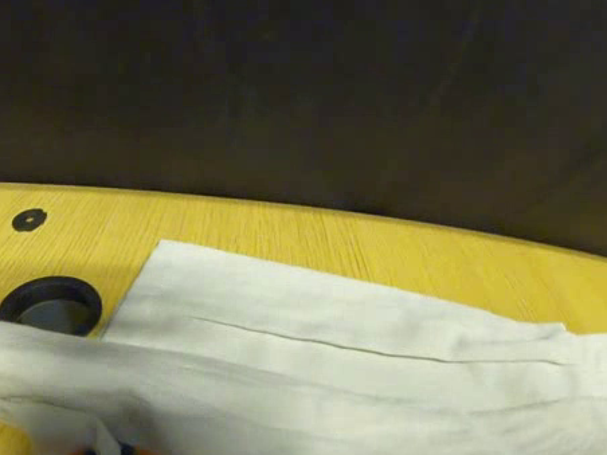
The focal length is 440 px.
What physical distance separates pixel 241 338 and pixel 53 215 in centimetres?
15.3

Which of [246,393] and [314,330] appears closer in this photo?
[246,393]

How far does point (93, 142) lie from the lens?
223mm

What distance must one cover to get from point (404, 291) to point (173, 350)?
0.416 ft

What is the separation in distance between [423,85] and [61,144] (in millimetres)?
207

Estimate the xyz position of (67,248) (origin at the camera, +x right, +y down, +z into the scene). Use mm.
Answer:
(-127, 12, 208)

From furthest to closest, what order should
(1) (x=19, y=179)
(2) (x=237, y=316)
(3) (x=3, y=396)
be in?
(1) (x=19, y=179)
(2) (x=237, y=316)
(3) (x=3, y=396)

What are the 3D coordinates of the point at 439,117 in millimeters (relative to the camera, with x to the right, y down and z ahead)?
(80, -67, 223)

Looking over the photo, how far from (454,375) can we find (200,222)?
0.17 metres

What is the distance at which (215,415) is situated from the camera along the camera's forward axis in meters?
0.13

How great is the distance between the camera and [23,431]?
0.368 ft

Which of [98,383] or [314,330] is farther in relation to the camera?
[314,330]

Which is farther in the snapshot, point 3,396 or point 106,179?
point 106,179

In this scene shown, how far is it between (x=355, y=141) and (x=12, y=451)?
0.768 feet

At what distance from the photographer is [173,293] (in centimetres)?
19.0

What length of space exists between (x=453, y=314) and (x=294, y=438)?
12.2 cm

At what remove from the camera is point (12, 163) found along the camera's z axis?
0.742 ft

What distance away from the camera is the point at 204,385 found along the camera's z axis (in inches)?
5.36

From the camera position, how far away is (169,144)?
0.758 feet

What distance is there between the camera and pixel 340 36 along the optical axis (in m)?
0.18

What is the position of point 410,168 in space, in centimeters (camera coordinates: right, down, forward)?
(6.8, -4.0, 25.7)

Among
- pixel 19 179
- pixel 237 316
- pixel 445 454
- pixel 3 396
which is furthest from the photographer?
pixel 19 179

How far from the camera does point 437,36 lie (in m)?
0.18
